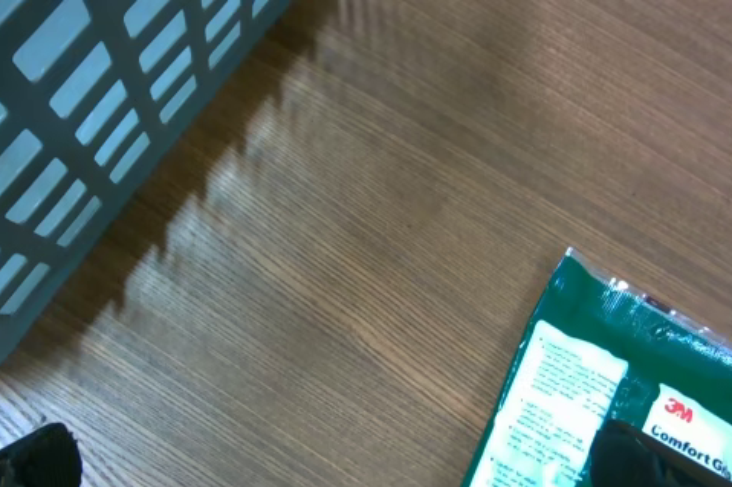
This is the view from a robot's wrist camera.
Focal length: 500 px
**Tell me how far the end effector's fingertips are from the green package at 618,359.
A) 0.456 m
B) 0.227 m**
B

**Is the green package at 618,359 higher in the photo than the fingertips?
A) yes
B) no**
A

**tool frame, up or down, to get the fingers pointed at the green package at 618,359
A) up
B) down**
B

